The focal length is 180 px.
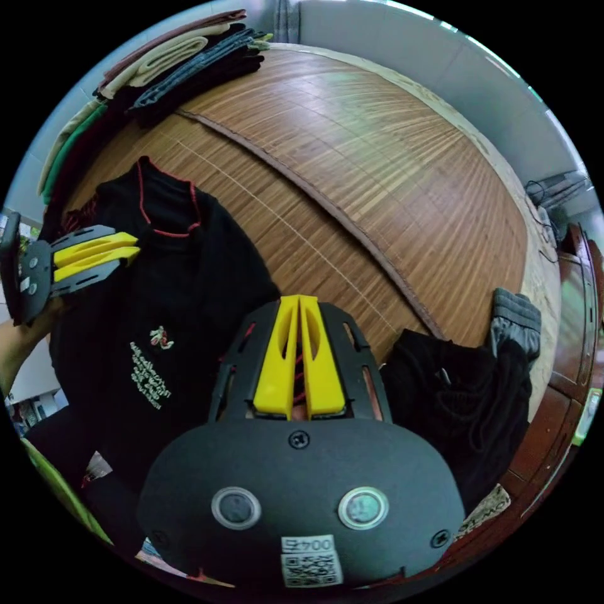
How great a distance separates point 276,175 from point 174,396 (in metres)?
0.257

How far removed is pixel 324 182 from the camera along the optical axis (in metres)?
0.158

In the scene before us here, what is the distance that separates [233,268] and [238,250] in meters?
0.018

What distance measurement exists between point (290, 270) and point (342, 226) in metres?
0.068

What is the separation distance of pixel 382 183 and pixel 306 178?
3.49 inches

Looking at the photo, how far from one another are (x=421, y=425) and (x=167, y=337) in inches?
10.43

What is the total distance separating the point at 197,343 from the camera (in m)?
0.147

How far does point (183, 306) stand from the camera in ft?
0.476

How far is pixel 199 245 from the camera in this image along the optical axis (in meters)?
0.149

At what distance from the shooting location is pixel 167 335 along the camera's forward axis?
0.145 m

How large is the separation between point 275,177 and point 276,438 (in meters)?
0.210

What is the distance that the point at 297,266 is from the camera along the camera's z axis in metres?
0.158

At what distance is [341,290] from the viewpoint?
16.1cm

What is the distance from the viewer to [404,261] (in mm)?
164

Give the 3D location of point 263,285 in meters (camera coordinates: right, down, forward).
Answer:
(-0.036, -0.018, 0.152)

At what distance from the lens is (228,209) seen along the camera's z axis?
155 mm

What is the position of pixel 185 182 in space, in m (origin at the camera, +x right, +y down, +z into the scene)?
(-0.140, -0.146, 0.150)

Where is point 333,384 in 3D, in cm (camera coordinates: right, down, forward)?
(1.2, 3.1, 6.7)
